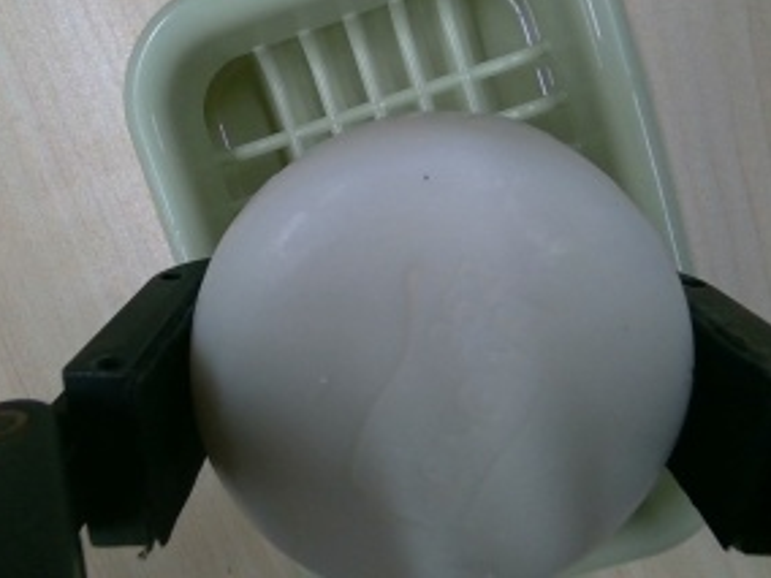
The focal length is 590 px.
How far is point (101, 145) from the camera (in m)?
0.134
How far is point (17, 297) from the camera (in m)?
0.141
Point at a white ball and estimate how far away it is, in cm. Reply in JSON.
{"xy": [441, 337], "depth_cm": 6.6}
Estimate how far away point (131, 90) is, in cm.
9.9
